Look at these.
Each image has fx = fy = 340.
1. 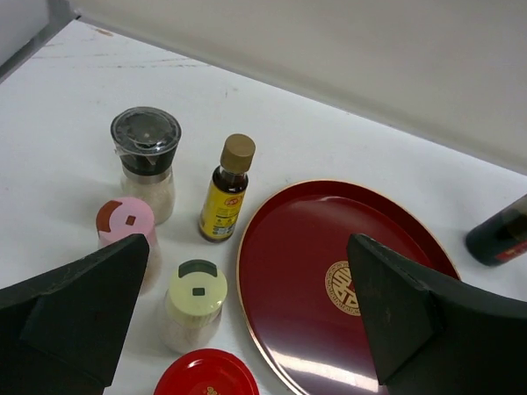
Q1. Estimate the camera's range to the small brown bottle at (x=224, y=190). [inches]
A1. 13.3 inches

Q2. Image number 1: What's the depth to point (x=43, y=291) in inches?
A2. 3.2 inches

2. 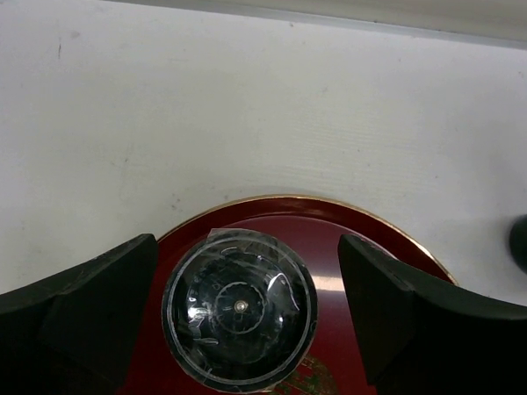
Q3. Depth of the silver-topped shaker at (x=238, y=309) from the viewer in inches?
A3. 5.3 inches

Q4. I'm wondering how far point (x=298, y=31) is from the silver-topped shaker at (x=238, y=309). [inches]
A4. 12.3 inches

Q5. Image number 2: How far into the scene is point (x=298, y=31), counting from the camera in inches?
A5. 14.0 inches

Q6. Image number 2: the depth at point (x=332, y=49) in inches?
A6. 13.9 inches

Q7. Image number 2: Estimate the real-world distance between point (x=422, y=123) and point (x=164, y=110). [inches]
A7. 9.7 inches

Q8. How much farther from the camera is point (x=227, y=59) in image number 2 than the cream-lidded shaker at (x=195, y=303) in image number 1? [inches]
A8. 3.0 inches

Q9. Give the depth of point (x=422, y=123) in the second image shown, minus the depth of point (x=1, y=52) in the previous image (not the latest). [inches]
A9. -8.0 inches

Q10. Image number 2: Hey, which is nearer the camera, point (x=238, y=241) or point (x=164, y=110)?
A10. point (x=238, y=241)

